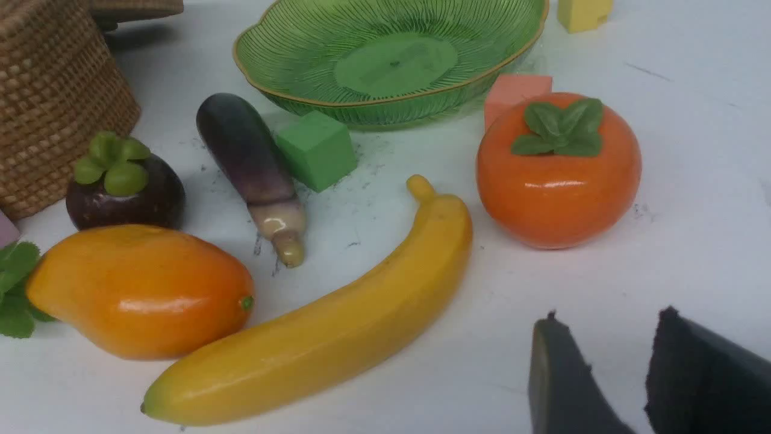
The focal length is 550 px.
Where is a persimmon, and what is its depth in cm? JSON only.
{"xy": [557, 175], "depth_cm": 25.5}
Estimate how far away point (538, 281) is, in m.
0.281
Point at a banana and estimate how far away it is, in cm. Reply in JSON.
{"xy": [326, 326], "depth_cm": 23.0}
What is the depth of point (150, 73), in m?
0.537
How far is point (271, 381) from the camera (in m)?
0.224
